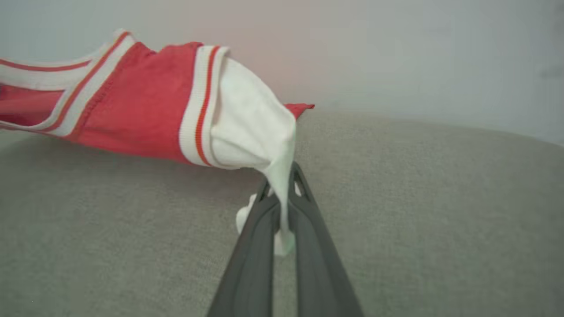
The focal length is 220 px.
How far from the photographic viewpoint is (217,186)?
217 millimetres

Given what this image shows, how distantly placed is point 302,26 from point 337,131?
228mm

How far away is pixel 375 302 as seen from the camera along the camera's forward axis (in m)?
0.15

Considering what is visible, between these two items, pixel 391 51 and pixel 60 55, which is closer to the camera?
pixel 391 51

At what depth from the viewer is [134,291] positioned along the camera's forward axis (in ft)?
0.50

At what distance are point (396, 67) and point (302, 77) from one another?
7.03 inches

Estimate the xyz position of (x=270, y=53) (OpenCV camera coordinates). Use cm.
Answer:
(-2.0, -20.5, 42.7)

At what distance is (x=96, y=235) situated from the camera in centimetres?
18.1

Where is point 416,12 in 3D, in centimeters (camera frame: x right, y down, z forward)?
(22.0, -23.2, 33.7)

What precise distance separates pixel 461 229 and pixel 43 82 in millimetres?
400

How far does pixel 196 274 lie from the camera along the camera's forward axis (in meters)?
0.16

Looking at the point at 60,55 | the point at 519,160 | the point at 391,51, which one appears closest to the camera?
the point at 519,160

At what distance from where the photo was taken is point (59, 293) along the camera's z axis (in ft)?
0.49

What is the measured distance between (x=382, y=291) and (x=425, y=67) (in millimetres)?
405

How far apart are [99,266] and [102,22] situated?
20.64 inches

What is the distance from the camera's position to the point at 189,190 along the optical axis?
0.21 meters

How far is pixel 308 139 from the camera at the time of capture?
0.890ft

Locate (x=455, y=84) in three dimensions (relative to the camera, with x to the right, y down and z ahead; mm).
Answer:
(334, -136, 401)

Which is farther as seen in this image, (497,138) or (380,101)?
(380,101)

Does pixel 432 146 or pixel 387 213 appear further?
pixel 432 146

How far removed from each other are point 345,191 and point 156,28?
488 mm

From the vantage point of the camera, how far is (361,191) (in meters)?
0.21

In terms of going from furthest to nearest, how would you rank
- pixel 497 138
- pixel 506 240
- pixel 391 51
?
pixel 391 51 > pixel 497 138 > pixel 506 240
